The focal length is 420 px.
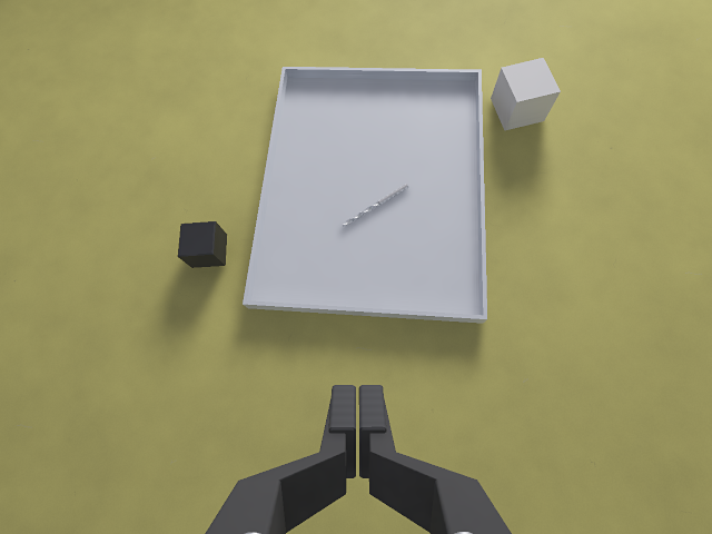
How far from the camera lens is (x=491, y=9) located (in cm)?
38.3

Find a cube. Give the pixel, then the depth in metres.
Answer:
(203, 244), 0.295 metres

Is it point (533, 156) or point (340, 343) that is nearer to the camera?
point (340, 343)

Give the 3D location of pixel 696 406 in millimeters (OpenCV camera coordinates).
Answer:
(215, 88, 266)

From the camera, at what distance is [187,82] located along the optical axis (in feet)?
1.232

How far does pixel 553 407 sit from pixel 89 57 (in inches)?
19.16

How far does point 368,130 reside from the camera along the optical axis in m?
0.344

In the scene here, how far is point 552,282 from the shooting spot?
29.8cm

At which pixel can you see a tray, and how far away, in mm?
(353, 167), 334 mm

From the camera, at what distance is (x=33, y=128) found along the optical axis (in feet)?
1.209

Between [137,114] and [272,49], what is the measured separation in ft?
0.433

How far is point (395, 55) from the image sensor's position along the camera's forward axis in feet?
1.221

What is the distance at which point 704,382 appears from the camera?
0.271 meters

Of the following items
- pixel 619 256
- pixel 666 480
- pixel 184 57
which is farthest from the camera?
pixel 184 57

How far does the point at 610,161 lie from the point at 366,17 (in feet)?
0.811

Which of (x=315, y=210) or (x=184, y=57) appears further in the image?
(x=184, y=57)

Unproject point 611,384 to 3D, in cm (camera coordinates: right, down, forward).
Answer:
(16.6, 7.6, 27.3)

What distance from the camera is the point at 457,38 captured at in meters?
0.374

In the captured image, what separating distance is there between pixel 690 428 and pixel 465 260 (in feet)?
0.563
